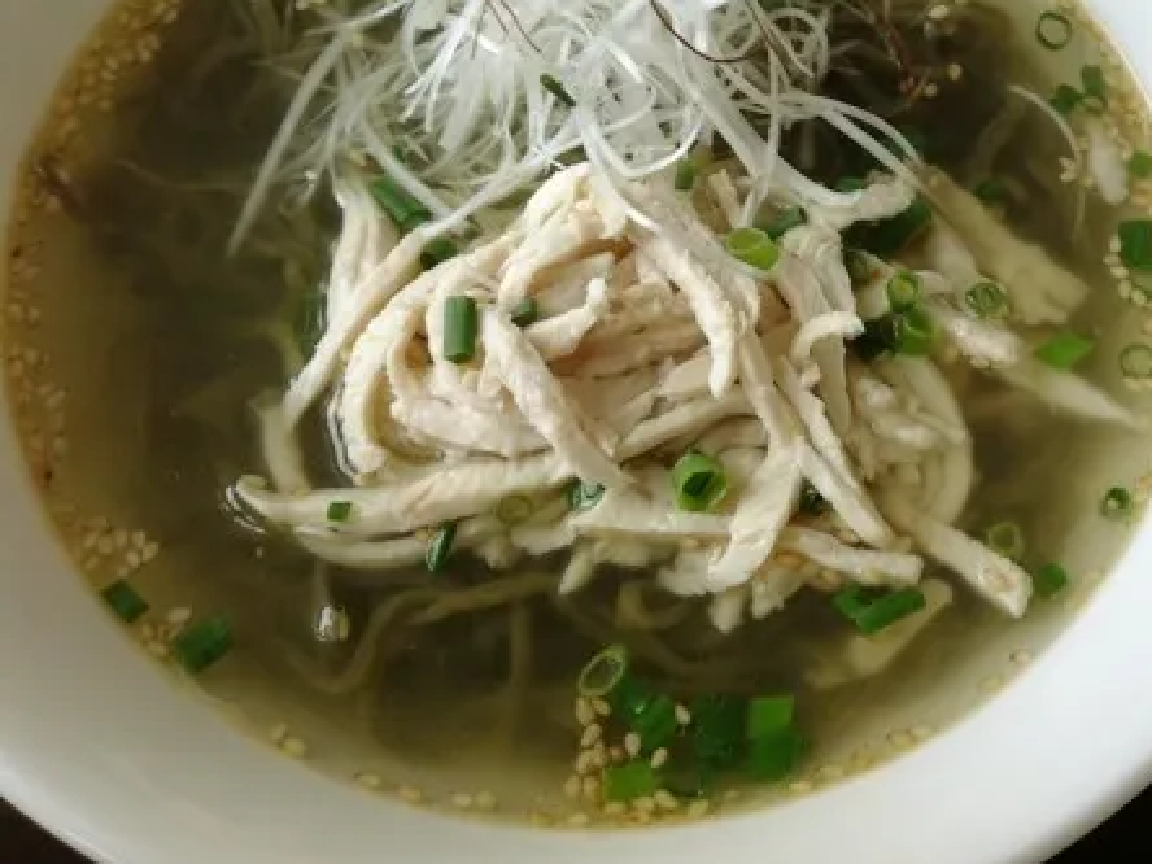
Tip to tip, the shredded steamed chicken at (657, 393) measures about 117mm.
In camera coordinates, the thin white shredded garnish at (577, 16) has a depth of 359mm.
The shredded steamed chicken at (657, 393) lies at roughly 333mm from the camera.
